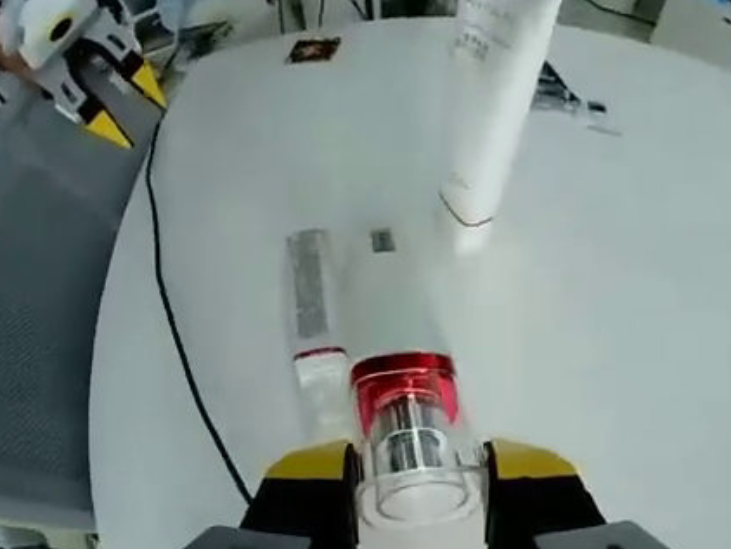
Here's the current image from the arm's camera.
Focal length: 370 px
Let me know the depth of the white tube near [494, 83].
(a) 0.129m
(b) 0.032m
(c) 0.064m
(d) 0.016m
(a)

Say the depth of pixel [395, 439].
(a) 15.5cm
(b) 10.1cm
(b)

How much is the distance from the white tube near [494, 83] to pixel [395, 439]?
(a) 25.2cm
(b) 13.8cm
(b)

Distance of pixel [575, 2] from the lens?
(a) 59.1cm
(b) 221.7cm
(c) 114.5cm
(b)

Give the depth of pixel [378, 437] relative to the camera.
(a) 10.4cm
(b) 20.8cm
(a)

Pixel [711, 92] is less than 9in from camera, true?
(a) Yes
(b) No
(b)

